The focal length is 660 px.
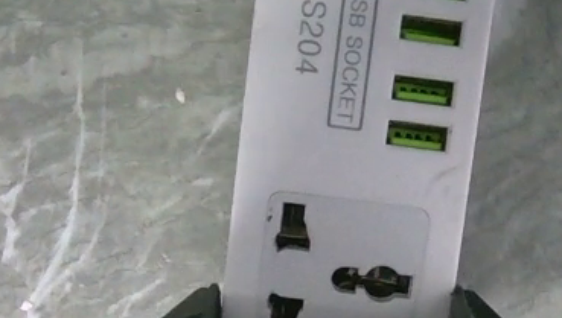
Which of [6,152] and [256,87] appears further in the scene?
[6,152]

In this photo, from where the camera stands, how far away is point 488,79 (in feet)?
0.55

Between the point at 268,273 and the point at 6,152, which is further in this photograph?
the point at 6,152

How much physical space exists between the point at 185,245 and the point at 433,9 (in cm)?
9.3

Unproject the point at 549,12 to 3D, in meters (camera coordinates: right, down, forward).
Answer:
(0.068, -0.037, 0.163)

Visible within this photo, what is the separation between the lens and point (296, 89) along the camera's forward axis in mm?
137

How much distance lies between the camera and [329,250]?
0.14 metres

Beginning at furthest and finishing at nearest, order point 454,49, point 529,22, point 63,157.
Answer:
1. point 63,157
2. point 529,22
3. point 454,49

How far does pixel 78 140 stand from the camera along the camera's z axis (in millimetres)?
185

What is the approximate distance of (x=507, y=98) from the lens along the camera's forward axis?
0.547ft

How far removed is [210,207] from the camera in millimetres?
181

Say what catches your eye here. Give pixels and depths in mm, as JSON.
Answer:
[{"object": "white power strip", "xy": [378, 28], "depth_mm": 135}]

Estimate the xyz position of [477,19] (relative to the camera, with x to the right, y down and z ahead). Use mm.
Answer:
(40, -28, 132)

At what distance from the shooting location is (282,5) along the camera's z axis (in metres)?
0.14

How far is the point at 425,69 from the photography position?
0.439 feet

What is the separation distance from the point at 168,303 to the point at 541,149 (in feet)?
0.36

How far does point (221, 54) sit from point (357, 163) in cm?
5.8
